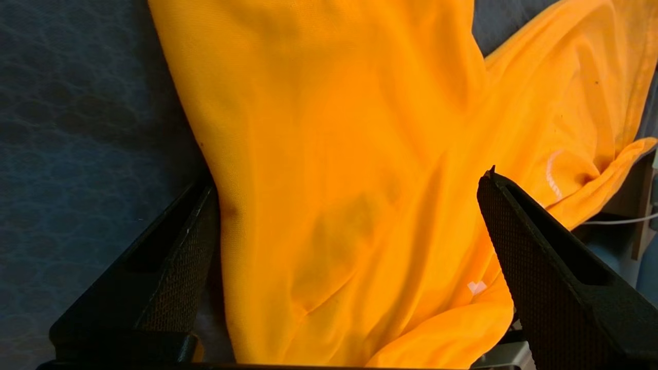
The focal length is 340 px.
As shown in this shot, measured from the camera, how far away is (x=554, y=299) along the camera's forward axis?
78mm

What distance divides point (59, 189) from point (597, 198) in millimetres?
446

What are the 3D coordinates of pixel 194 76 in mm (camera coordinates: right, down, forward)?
(-40, -34, 100)

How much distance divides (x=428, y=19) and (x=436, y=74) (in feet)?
0.087

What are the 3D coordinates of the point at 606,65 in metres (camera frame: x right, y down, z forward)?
(0.278, -0.124, 0.328)

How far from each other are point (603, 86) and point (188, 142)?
39.9 centimetres

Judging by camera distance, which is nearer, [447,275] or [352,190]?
[352,190]

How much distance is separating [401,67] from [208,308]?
0.430 feet

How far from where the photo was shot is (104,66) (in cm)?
9.1

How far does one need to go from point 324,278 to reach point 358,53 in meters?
0.100

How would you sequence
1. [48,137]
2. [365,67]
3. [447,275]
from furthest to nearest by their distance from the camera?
[447,275] > [365,67] > [48,137]

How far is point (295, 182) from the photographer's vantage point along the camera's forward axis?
0.136 m

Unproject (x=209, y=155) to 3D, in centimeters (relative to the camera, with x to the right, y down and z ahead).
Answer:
(-3.7, -1.1, 10.7)

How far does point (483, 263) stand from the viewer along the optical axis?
0.764ft

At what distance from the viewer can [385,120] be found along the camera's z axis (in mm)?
158

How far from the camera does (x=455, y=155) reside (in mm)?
199

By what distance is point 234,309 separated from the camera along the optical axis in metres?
0.123

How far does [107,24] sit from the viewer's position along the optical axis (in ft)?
0.294

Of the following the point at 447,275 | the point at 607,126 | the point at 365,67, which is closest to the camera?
the point at 365,67

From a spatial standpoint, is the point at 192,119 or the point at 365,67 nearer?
the point at 192,119

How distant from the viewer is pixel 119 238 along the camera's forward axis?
10.3 centimetres

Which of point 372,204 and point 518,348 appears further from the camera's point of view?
point 518,348

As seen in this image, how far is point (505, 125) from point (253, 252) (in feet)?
0.625
